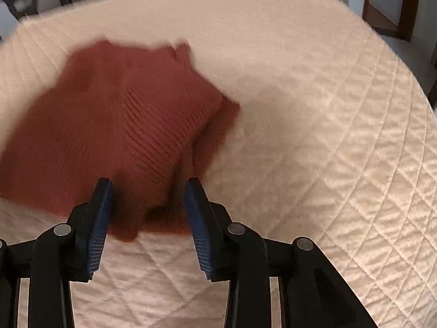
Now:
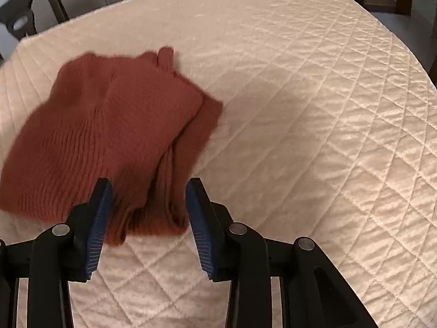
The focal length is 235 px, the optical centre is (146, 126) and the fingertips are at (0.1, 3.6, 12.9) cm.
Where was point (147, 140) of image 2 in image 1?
[165, 134]
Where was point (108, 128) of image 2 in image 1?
[122, 119]
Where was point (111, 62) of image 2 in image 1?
[126, 52]
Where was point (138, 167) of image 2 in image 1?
[155, 162]
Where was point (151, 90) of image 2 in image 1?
[170, 84]
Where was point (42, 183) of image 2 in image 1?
[45, 172]
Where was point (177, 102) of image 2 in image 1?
[197, 99]
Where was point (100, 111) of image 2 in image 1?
[114, 100]
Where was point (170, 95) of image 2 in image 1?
[190, 91]
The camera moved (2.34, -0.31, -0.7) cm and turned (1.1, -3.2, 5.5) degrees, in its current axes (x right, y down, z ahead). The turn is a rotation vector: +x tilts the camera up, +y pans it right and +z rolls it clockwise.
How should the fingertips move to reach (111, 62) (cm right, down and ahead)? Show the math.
In image 1: (126, 52)
Lens distortion: small
Corrected for the turn = (126, 52) rotated by (-1.1, 3.2, -5.5) degrees = (133, 59)
Disparity in x = 133 - 111 = 22 px
Pixels from centre = 133 - 146 = -13 px
Depth = (focal length * move right - pixels from centre * move ahead) / disparity = (235 * 2.34 - (-13) * (-0.7)) / 22 = (549.9 - 9.1) / 22 = 540.8 / 22 = 24.6 cm
Right of the camera ≈ -3.8 cm
Down from the camera ≈ -6.9 cm
From the fingertips = (right, down, depth) - fingertips = (-3.8, -6.9, 24.6) - (0.1, 3.6, 12.9) = (-3.9, -10.5, 11.7) cm
Between the fingers? no
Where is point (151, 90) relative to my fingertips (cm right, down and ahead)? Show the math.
In image 1: (170, 84)
Lens distortion: small
Corrected for the turn = (170, 84) rotated by (-1.1, 3.2, -5.5) degrees = (179, 86)
Disparity in x = 179 - 151 = 28 px
Pixels from centre = 179 - 146 = 33 px
Depth = (focal length * move right - pixels from centre * move ahead) / disparity = (235 * 2.34 - 33 * (-0.7)) / 28 = (549.9 - (-23.1)) / 28 = 573 / 28 = 20.5 cm
Right of the camera = (x - centre x) * depth / focal length = (151 - 146) * 20.5 / 235 = 0.4 cm
Down from the camera = (y - centre y) * depth / focal length = (90 - 126) * 20.5 / 235 = -3.1 cm
From the fingertips = (right, down, depth) - fingertips = (0.4, -3.1, 20.5) - (0.1, 3.6, 12.9) = (0.3, -6.7, 7.6) cm
Between the fingers? no
